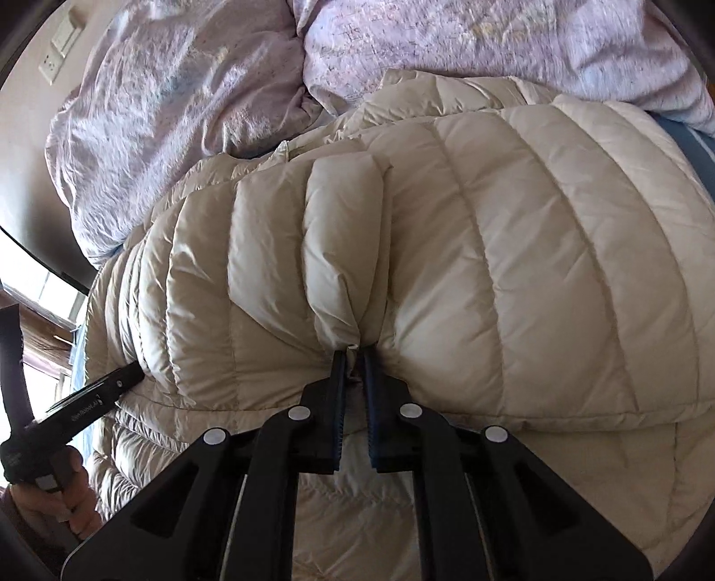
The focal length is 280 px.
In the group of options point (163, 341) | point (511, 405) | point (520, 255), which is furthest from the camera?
point (163, 341)

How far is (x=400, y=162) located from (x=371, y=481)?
6.07 inches

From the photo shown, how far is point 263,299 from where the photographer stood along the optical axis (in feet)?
0.372

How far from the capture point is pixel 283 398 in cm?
11.1

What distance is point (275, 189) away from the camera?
119 mm

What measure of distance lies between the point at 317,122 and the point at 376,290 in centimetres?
22.4

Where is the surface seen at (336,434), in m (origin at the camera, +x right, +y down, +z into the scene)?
(-0.006, 0.041, 0.072)

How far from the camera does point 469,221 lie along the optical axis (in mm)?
116

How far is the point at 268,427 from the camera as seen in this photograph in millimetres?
69

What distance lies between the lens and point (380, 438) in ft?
0.228

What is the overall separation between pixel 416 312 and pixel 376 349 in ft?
0.073

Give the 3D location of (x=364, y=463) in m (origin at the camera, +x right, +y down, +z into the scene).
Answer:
(0.003, 0.063, 0.087)

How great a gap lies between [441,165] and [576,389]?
0.125 meters

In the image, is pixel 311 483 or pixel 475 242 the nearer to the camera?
pixel 311 483

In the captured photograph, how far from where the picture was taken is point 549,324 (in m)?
0.086

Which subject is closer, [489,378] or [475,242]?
[489,378]

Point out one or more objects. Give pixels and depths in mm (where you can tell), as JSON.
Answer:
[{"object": "wall socket", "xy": [51, 69]}, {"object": "jacket", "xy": [514, 250], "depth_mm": 105}]

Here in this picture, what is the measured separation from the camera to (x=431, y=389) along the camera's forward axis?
95 mm
